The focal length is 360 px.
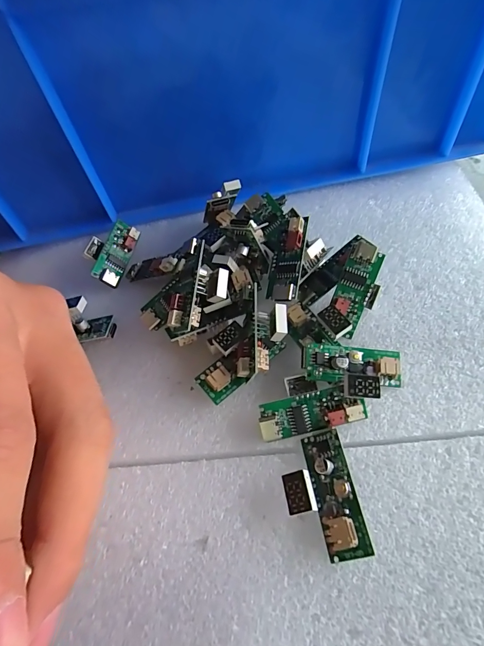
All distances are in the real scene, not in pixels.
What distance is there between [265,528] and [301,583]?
0.018 meters

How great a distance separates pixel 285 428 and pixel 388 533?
4.5cm

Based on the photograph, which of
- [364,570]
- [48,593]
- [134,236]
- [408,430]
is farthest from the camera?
[134,236]

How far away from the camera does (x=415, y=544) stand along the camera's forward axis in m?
0.112

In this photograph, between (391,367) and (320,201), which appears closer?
(391,367)

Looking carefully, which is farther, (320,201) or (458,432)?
(320,201)

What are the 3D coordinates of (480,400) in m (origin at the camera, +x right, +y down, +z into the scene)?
(0.089, 0.029, 0.134)

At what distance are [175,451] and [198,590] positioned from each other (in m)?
0.043

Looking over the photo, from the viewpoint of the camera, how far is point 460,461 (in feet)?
0.403

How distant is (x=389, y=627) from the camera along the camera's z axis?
0.338 feet

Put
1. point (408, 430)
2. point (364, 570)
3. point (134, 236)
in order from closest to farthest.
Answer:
point (364, 570) < point (408, 430) < point (134, 236)

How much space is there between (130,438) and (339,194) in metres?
0.167

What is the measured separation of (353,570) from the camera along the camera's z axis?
4.34 inches

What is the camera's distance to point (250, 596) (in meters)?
0.109

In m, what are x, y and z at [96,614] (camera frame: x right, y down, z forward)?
(-0.044, 0.088, 0.111)

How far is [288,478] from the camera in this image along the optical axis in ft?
0.386

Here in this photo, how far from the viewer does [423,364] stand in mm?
144

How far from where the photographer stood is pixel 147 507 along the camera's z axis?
0.125m

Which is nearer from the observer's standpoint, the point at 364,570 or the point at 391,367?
the point at 364,570

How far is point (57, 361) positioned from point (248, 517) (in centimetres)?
7.9

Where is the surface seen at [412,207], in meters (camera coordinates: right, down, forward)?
(0.093, -0.063, 0.194)

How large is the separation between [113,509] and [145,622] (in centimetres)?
3.4

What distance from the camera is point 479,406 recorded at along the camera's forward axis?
0.132m
